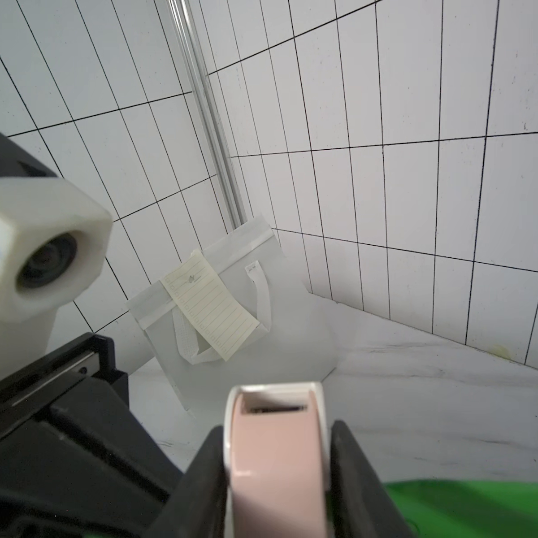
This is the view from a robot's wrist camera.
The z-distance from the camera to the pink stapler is 8 centimetres.
